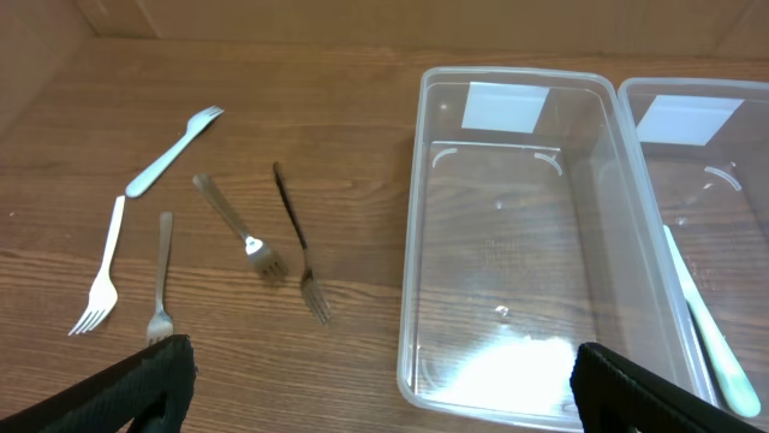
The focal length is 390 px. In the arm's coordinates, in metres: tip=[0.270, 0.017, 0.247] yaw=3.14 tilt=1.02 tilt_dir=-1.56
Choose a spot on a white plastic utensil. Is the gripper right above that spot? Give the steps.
White plastic utensil: at (740, 397)
Going straight down, the gripper lands at: (390, 432)
Error right in the picture ≈ 0.283 m
Error up in the picture ≈ 0.024 m
Picture right, in the arm's axes = (cos(yaw), sin(yaw)) = (cos(3.14), sin(3.14)) = (-1.000, 0.002)
Picture up, in the arm's axes = (-sin(yaw), cos(yaw)) = (-0.002, -1.000)
Move = error right × picture right + error up × picture up = 0.283 × (-1.000, 0.002) + 0.024 × (-0.002, -1.000) = (-0.283, -0.023) m
New position = tip + move = (0.270, 0.017) + (-0.283, -0.023) = (-0.013, -0.006) m
Length of the move = √((-0.283)² + (-0.023)²) = 0.284 m
Lined up (within 0.02 m)? 0.284 ≥ 0.02, so no
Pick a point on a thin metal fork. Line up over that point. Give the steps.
Thin metal fork: at (266, 260)
Going straight down, the gripper lands at: (390, 432)
Error right in the picture ≈ -0.125 m
Error up in the picture ≈ 0.152 m
Picture right, in the arm's axes = (cos(yaw), sin(yaw)) = (cos(3.14), sin(3.14)) = (-1.000, 0.002)
Picture up, in the arm's axes = (-sin(yaw), cos(yaw)) = (-0.002, -1.000)
Move = error right × picture right + error up × picture up = -0.125 × (-1.000, 0.002) + 0.152 × (-0.002, -1.000) = (0.125, -0.152) m
New position = tip + move = (0.270, 0.017) + (0.125, -0.152) = (0.395, -0.135) m
Length of the move = √(0.125² + (-0.152)²) = 0.197 m
Lined up to begin with (within 0.02 m)? 0.197 ≥ 0.02, so no
